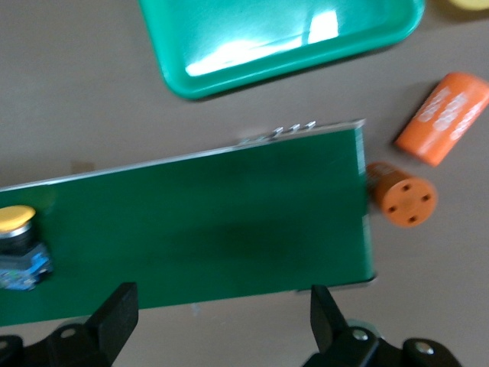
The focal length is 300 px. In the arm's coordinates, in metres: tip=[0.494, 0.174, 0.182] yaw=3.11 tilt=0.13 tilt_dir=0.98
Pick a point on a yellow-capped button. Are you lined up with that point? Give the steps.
Yellow-capped button: at (16, 215)
Spot straight below the gripper: (242, 219)
Gap right in the picture ≈ -0.206 m
Gap up in the picture ≈ 0.008 m
Picture right, in the arm's axes = (cos(yaw), sin(yaw)) = (cos(3.11), sin(3.11)) = (-1.000, 0.032)
Picture up, in the arm's axes = (-sin(yaw), cos(yaw)) = (-0.032, -1.000)
Move = gap right × picture right + gap up × picture up = -0.206 × (-1.000, 0.032) + 0.008 × (-0.032, -1.000) = (0.206, -0.015) m
Target = tip + move = (0.494, 0.174) + (0.206, -0.015) = (0.700, 0.159) m
Distance to move = √(0.206² + (-0.015)²) = 0.207 m
Lined up (within 0.02 m)? 0.207 ≥ 0.02, so no
